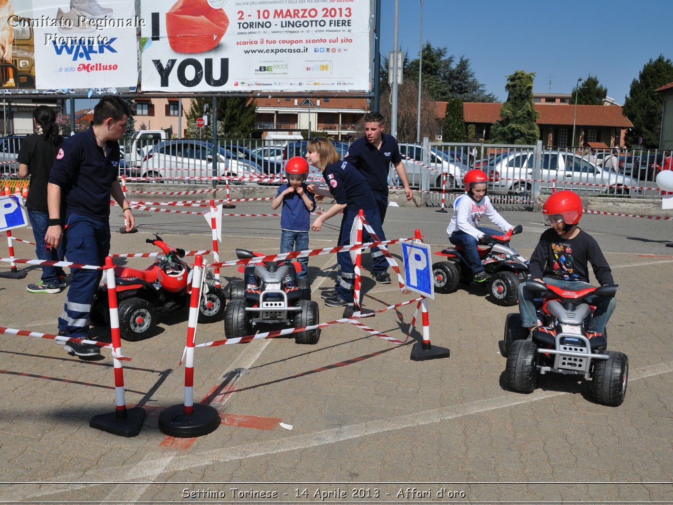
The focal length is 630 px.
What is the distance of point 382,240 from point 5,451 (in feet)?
15.6

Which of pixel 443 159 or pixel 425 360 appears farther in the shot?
pixel 443 159

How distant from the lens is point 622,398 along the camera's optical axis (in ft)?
15.1

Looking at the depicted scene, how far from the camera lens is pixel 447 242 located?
1162cm

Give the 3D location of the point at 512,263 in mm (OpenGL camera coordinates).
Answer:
(2037, -132, -7314)

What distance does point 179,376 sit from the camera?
5063 mm

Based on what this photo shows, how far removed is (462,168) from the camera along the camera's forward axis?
19.1 meters

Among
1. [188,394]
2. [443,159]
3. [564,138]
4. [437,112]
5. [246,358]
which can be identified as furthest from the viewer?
[564,138]

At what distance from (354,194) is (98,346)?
3.23 metres

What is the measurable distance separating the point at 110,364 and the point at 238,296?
5.22ft

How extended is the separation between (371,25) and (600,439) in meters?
14.6

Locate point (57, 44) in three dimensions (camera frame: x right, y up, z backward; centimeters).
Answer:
(-854, 635, -1912)

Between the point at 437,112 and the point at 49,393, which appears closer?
the point at 49,393

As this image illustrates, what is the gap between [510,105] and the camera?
5609 centimetres

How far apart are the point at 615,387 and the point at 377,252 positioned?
3753 millimetres

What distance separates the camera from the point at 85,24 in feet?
61.6

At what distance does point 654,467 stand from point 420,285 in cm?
227

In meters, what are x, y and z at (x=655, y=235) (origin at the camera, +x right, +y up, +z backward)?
(6.88, 0.36, -13.68)

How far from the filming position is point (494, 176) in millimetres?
19108

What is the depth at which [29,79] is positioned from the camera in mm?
19587

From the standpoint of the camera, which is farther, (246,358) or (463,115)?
(463,115)

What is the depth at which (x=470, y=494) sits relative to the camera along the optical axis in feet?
11.3

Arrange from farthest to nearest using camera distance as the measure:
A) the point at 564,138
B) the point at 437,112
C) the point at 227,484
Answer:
the point at 564,138 > the point at 437,112 > the point at 227,484
